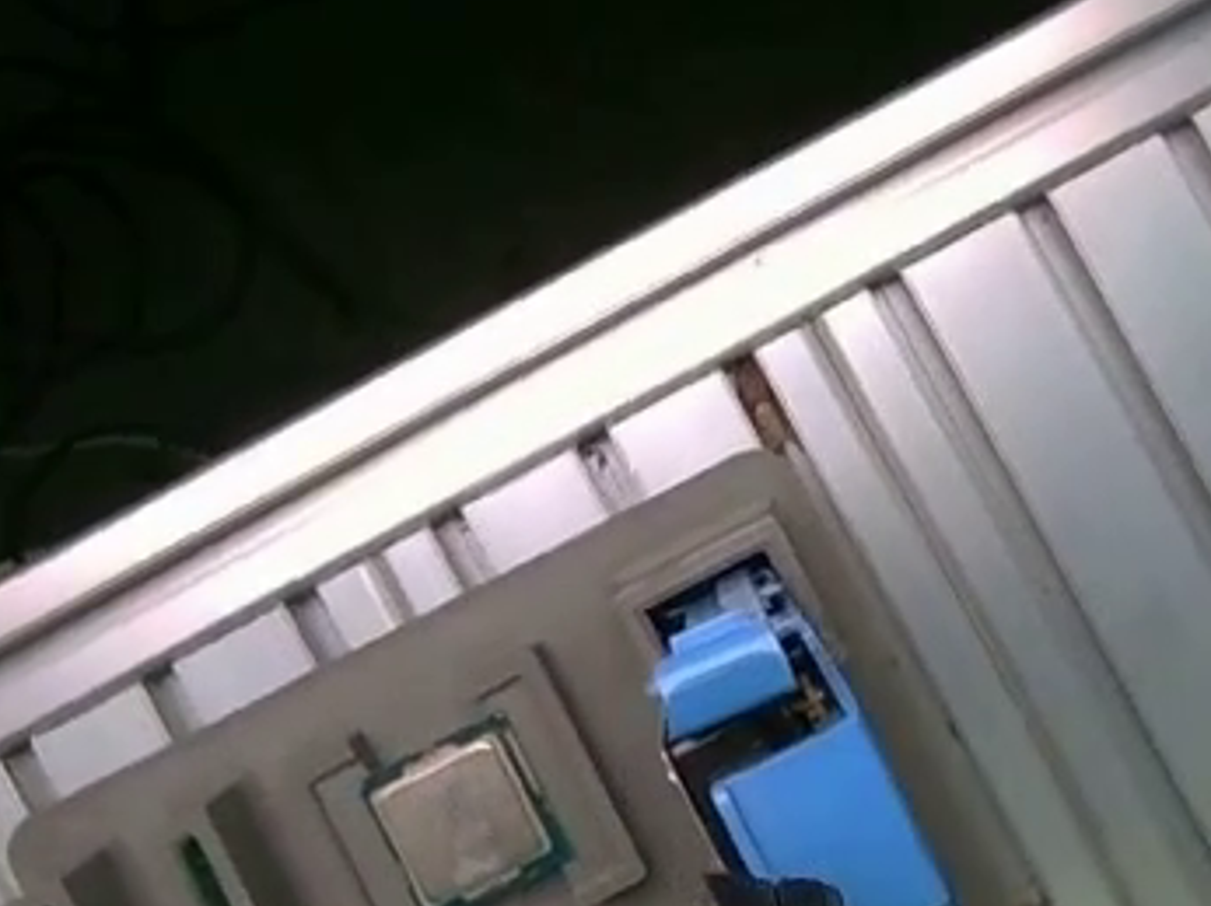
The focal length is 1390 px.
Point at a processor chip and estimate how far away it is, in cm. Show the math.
Position in the image: (460, 820)
Opposite edges: (431, 754), (499, 892)
Size in pixels = √((499 − 431)² + (892 − 754)²) = 154 px
Physical size ≈ 3.5 cm
Distance from the camera = focal length × physical size ÷ size in pixels = 1390 × 3.5 ÷ 154 = 31.6 cm
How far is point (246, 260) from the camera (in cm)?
117.7
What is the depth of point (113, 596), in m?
0.34
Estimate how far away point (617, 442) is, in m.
0.33
